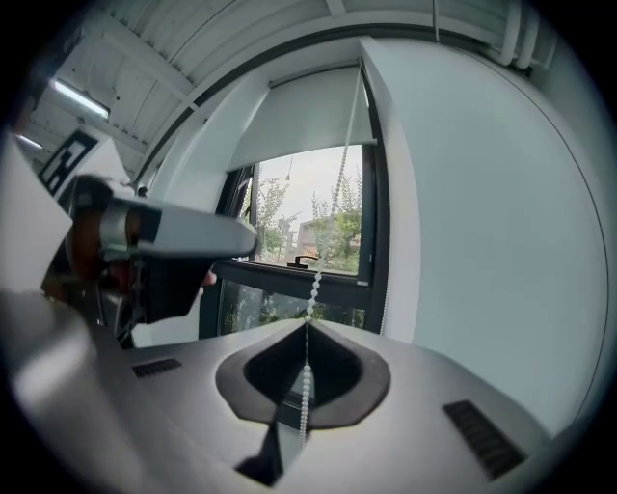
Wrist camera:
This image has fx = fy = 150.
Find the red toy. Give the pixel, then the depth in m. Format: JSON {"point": null, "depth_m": null}
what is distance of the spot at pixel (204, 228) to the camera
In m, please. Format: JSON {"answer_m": 0.077}
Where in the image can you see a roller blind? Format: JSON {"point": [299, 121]}
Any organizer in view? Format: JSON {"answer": false}
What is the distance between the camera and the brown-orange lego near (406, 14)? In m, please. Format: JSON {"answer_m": null}
